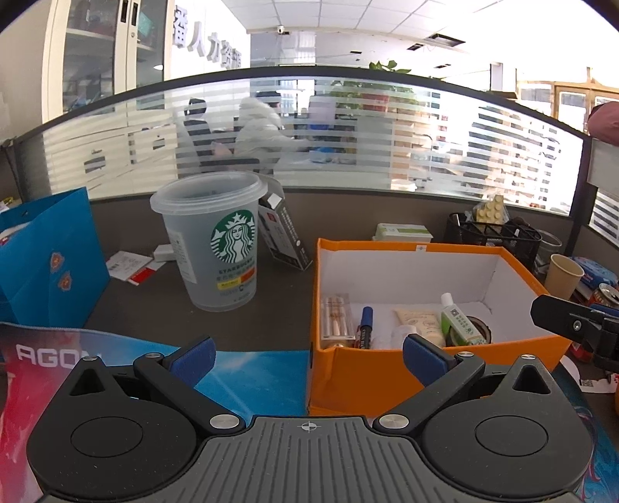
- Does the spot at pixel 513,93 sit beyond the 200 centimeters mark from the camera?
(A) No
(B) Yes
- B
- What's the distance from my viewpoint to the spot at pixel 185,187?
(A) 79 centimeters
(B) 38 centimeters
(C) 19 centimeters
(D) 9 centimeters
- B
- How far away from the viewer does the spot at pixel 93,308 sit?
(A) 58 centimeters
(B) 39 centimeters
- B
- Tell me whether the spot at pixel 368,298 is closer to the camera than the spot at pixel 324,369.
(A) Yes
(B) No
- B
